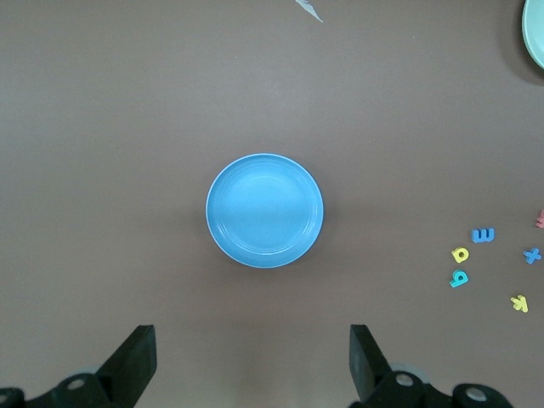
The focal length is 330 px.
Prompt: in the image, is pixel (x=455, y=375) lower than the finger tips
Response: Yes.

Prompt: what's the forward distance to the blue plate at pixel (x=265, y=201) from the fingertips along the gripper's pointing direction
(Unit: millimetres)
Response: ~411 mm.

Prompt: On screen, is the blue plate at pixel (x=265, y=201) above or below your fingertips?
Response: Above.

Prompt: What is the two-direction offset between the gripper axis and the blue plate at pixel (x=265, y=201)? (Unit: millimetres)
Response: Left: 6 mm; up: 37 mm.

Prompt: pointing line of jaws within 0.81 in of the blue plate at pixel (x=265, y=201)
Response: No.

